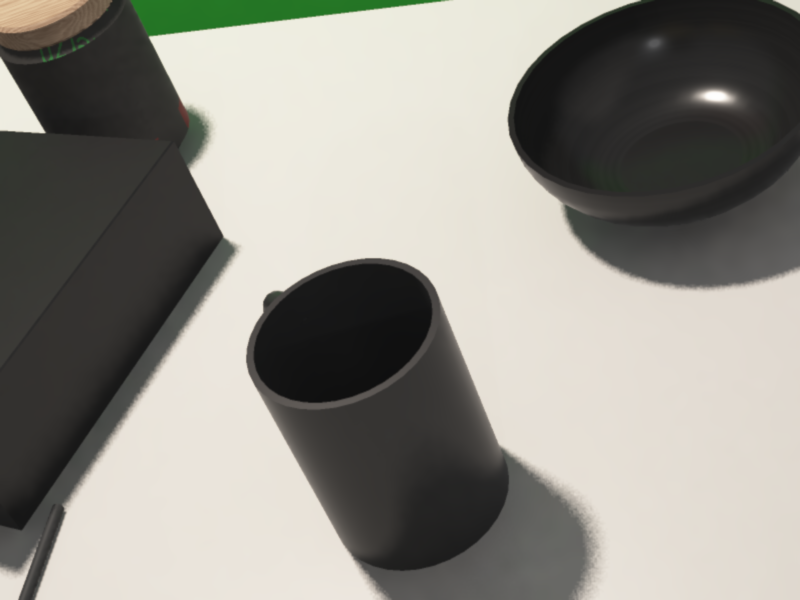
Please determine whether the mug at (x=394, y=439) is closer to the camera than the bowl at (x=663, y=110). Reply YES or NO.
YES

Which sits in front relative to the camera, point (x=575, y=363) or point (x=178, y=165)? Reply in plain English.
Point (x=575, y=363), it seems.

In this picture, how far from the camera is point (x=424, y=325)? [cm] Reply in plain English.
Its depth is about 59 cm.

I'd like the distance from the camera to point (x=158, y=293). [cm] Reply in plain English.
Estimated at 74 cm.

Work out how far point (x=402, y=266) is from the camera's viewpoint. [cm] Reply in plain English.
57 cm, roughly.

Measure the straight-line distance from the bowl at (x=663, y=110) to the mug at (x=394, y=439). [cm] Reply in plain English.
Close to 28 cm.

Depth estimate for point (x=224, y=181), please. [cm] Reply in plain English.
About 82 cm from the camera.

